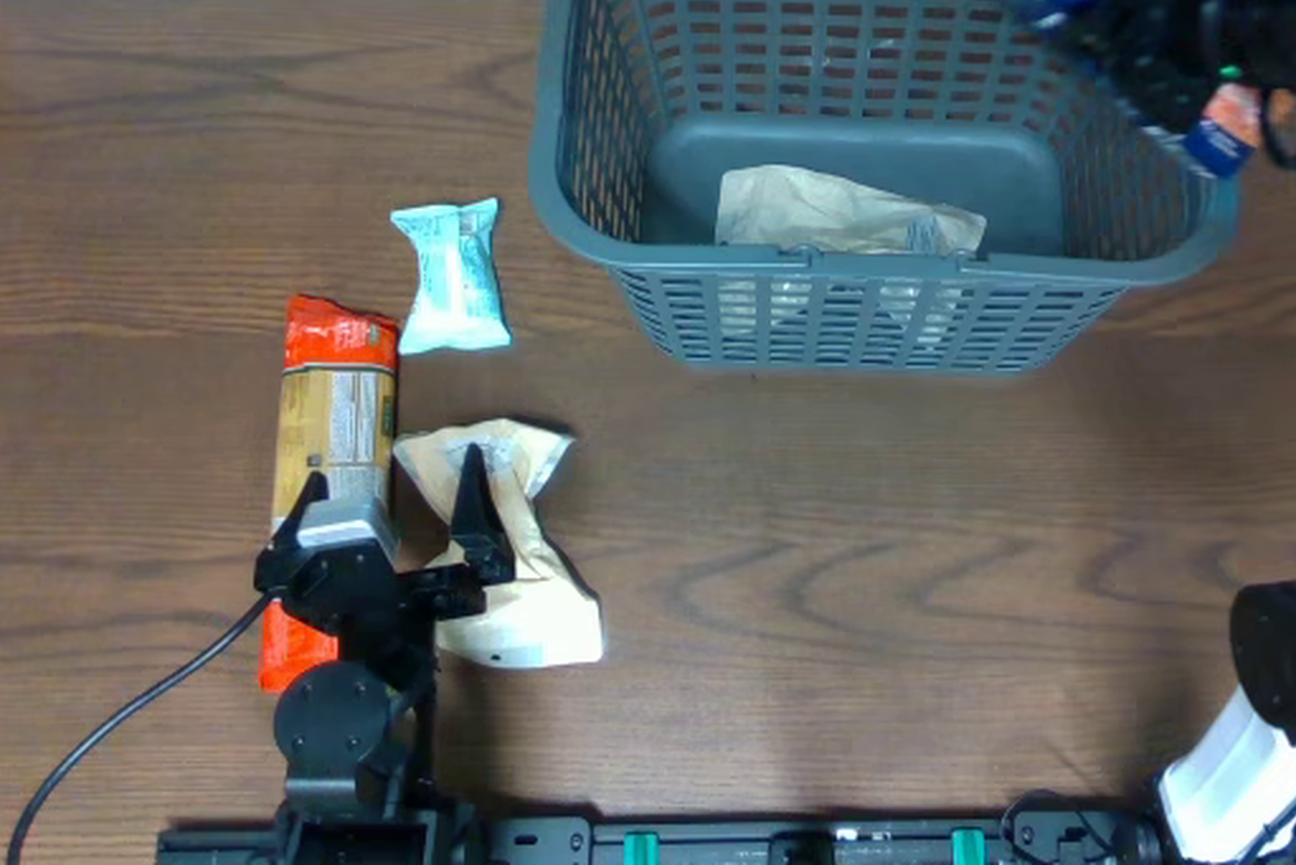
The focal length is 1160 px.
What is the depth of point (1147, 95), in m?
0.56
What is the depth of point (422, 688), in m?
0.67
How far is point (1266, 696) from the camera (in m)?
0.52
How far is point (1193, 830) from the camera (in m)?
0.66
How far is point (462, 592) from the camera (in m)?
0.69
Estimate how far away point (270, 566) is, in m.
0.68
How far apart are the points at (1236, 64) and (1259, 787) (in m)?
0.35
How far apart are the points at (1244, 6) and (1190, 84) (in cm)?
7.1
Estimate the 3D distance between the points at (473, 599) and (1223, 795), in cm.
44.5
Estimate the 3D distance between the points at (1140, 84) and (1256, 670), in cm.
27.7
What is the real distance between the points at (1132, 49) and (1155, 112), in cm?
3.5
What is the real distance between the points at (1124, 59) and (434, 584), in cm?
46.8
